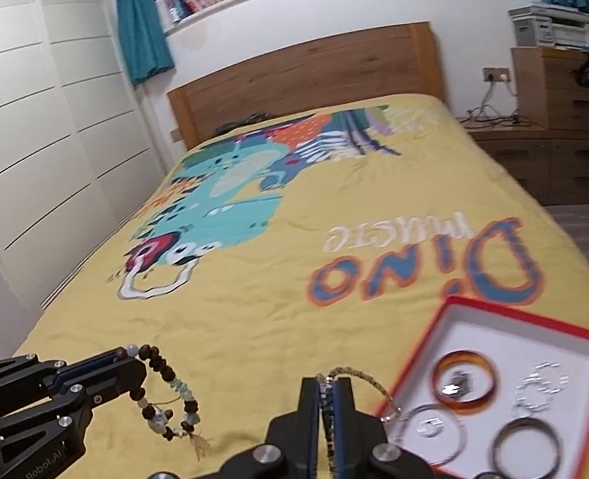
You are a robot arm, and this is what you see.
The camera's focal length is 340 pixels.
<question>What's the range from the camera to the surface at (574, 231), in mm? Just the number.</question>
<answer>1196</answer>
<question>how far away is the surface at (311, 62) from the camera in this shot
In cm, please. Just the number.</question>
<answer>170.9</answer>
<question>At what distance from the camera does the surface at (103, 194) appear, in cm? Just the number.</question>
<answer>166.5</answer>
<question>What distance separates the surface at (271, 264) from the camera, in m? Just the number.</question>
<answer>0.634</answer>
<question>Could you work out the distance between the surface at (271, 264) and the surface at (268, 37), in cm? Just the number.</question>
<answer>165.5</answer>
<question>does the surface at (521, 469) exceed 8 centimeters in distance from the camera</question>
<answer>Yep</answer>
